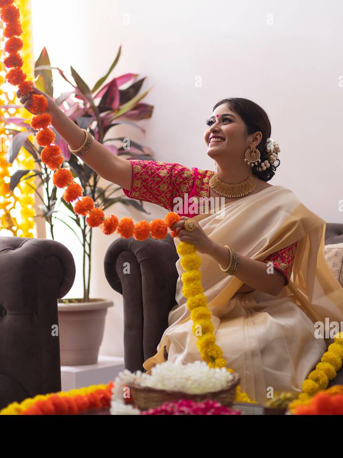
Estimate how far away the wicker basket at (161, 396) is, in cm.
149.6
